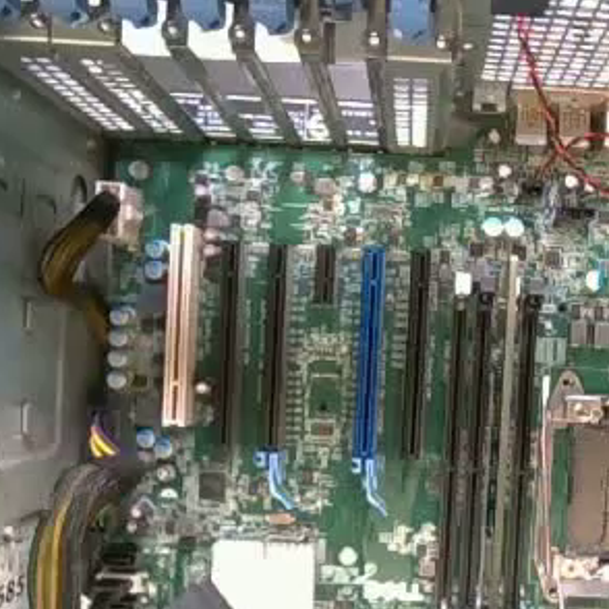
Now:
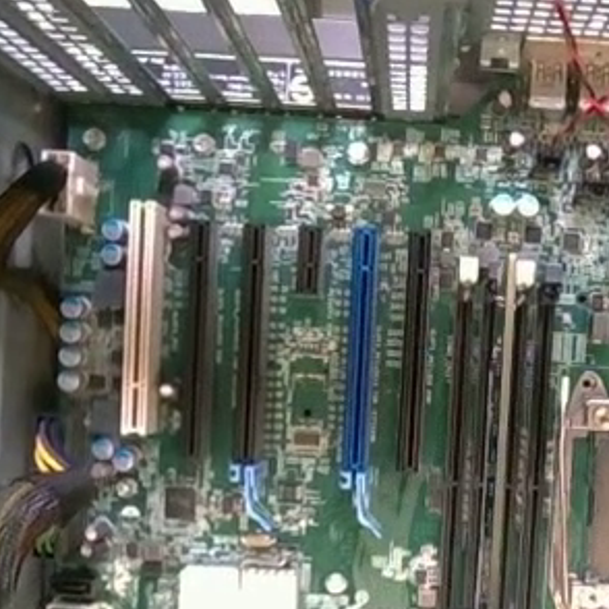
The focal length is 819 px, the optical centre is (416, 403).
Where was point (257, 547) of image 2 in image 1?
[279, 525]
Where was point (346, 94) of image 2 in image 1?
[357, 131]
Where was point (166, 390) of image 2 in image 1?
[201, 387]
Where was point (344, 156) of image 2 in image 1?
[355, 185]
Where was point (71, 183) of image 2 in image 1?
[122, 210]
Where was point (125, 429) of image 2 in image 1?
[166, 421]
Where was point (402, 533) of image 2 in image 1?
[406, 512]
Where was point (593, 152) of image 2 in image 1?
[570, 181]
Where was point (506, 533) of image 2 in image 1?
[496, 512]
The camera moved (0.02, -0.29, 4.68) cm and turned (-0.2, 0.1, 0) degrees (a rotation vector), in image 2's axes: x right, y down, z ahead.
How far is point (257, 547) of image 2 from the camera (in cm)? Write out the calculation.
Same point in image 1: (279, 525)
Lens distortion: small
With the camera's turn undone = (279, 525) rotated by (0.2, -0.1, 0) degrees = (278, 522)
Shift in y = 522 - 547 = -25 px
Pixels from centre = 522 - 403 = 119 px
Depth = (focal length * move down - pixels from centre * move ahead) / shift = (819 * (-0.29) - 119 * 4.68) / (-25) = (-237.51 - 556.92) / (-25) = -794.43 / (-25) = 31.8 cm
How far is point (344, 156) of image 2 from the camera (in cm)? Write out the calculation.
Same point in image 1: (355, 185)
Lens distortion: small
With the camera's turn undone = (355, 185) rotated by (0.2, -0.1, 0) degrees = (354, 182)
Shift in y = 182 - 156 = 26 px
Pixels from centre = 182 - 403 = -221 px
Depth = (focal length * move down - pixels from centre * move ahead) / shift = (819 * (-0.29) - (-221) * 4.68) / 26 = (-237.51 - (-1034.28)) / 26 = 796.77 / 26 = 30.6 cm
